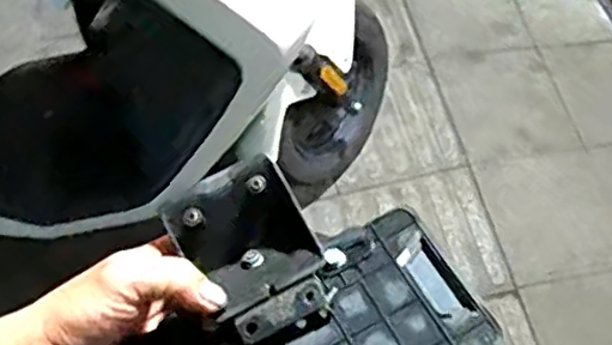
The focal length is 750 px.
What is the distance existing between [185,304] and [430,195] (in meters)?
1.236

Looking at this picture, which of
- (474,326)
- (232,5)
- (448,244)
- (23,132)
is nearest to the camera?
(474,326)

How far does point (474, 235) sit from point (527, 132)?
297mm

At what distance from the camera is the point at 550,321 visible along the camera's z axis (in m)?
1.459

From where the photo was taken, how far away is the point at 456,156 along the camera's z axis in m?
1.645

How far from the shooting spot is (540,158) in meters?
1.670

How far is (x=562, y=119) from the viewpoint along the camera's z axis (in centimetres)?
169.8

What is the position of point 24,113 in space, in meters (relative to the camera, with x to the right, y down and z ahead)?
(-0.493, -0.104, 1.326)

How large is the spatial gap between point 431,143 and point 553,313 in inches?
17.50

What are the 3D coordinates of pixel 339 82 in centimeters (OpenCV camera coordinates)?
(6.1, -16.3, 135.2)

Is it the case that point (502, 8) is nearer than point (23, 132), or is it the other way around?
point (23, 132)

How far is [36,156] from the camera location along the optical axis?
131.3 cm

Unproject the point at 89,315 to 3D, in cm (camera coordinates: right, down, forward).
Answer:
(-11.7, 7.8, 40.7)

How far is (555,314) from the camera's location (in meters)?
1.465

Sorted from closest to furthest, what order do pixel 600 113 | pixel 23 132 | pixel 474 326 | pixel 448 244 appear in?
pixel 474 326 → pixel 23 132 → pixel 448 244 → pixel 600 113

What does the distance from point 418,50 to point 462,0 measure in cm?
23.8

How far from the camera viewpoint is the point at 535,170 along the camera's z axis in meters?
1.653

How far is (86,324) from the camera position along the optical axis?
409 millimetres

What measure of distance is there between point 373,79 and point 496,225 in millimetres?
406

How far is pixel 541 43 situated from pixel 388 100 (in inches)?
16.75

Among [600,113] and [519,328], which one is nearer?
[519,328]

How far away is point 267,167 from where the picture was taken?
0.460 metres
